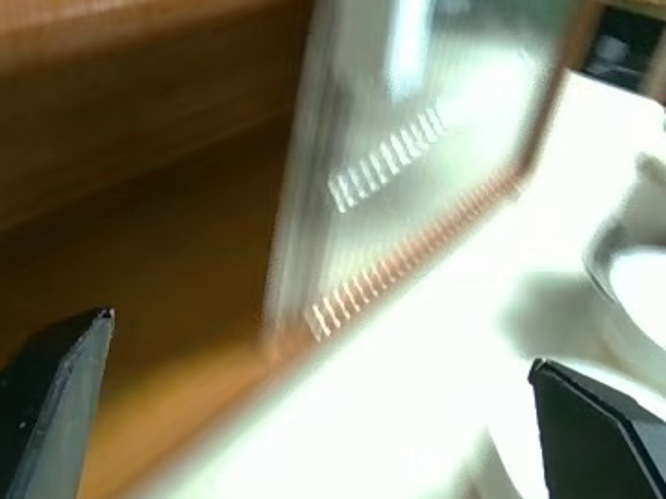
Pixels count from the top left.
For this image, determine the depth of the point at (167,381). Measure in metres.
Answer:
0.287 m
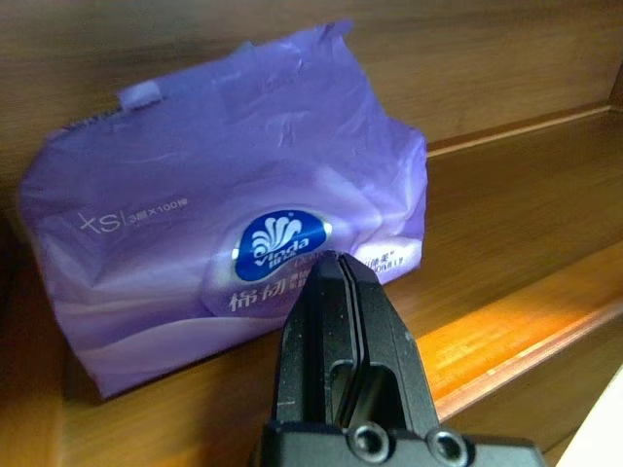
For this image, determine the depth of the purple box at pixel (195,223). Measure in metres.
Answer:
0.109 m
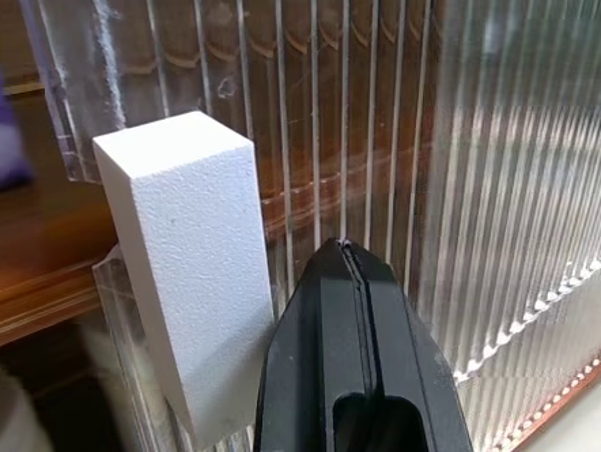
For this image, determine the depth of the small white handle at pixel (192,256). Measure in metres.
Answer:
0.082 m
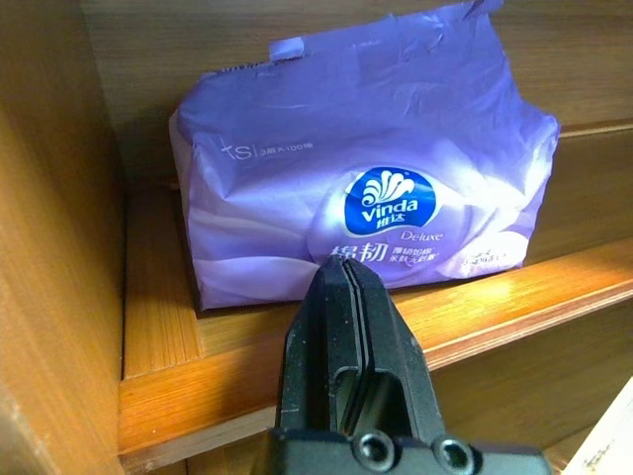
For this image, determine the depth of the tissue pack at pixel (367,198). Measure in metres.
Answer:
0.112 m
